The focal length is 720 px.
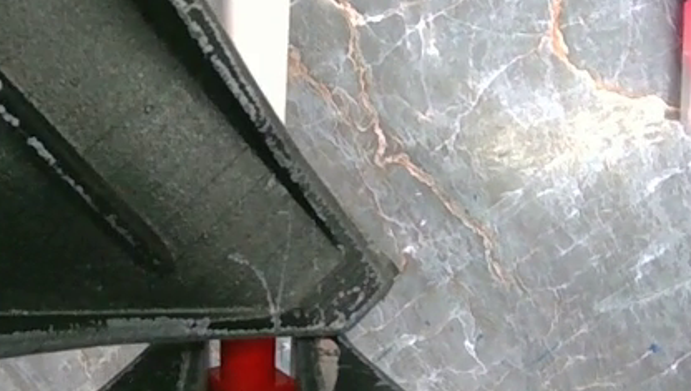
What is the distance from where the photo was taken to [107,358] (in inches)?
10.91

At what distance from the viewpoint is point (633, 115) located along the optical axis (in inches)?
9.69

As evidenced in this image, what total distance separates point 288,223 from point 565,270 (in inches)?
7.14

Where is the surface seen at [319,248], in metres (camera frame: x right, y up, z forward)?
(-0.004, -0.008, 0.105)

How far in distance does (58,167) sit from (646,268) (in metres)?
0.227

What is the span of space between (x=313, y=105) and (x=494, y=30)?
0.064 meters

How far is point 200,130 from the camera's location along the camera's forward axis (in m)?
0.090

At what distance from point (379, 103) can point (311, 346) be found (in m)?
0.152

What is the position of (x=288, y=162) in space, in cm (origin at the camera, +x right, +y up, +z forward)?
(-0.8, 0.4, 9.6)

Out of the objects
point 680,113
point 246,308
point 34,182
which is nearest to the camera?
point 34,182

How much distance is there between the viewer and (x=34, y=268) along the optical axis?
0.084m

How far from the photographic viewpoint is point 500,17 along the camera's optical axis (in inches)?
9.44

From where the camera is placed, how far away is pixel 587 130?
248mm

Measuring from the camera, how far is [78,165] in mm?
81

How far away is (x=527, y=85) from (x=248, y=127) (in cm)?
17.1

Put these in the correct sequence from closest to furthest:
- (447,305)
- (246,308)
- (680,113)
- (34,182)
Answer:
(34,182)
(246,308)
(680,113)
(447,305)

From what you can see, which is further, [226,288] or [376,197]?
[376,197]

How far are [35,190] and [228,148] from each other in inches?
0.98

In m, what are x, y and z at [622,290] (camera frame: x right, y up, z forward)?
(0.095, -0.033, 0.261)

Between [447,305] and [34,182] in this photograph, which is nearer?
[34,182]

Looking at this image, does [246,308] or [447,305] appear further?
[447,305]

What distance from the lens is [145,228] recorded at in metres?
0.089

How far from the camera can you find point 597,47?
241mm
